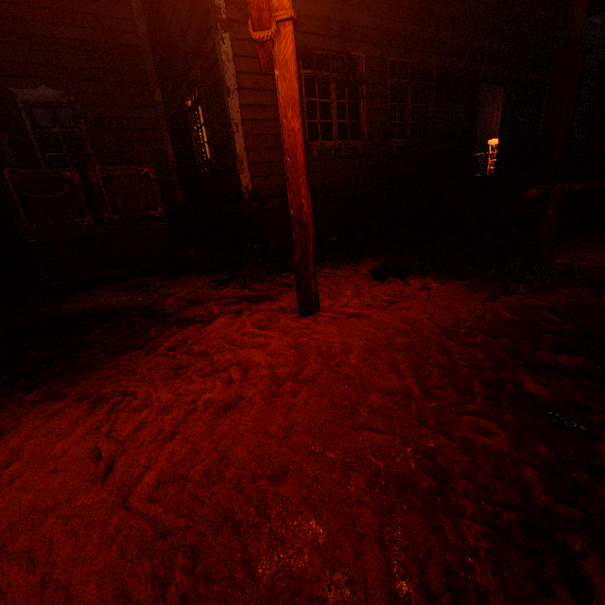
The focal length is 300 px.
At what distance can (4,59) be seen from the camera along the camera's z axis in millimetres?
5348

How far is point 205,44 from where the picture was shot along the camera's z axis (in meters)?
4.97

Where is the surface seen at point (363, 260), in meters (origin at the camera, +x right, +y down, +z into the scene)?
(0.95, -0.65, 4.70)

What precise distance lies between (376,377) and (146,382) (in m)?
1.55

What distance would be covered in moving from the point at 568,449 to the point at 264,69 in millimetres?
2953

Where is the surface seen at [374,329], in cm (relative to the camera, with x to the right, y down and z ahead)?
(59, 22, 246)

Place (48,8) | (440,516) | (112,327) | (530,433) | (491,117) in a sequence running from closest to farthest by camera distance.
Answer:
(440,516) → (530,433) → (112,327) → (48,8) → (491,117)

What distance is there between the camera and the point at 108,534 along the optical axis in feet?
3.69

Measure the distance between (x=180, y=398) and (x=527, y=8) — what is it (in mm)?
11184

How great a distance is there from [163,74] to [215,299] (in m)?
7.77

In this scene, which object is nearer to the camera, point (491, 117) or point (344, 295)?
point (344, 295)

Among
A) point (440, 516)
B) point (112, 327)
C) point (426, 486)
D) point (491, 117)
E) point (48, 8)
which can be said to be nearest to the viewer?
point (440, 516)

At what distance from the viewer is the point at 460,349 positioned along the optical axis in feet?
6.82

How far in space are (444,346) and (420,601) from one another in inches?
59.7

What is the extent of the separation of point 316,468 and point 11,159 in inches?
309

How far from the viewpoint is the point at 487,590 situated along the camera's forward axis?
87 cm

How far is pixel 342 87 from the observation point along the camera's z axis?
41.2 feet

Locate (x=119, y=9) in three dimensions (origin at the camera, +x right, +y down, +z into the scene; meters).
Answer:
(-3.60, -5.75, 5.95)

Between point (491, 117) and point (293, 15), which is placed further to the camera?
point (491, 117)

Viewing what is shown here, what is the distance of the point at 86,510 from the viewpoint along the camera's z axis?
48.2 inches

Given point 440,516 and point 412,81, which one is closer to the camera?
point 440,516

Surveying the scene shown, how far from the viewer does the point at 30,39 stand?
5.46 metres

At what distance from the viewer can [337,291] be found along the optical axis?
3.50m
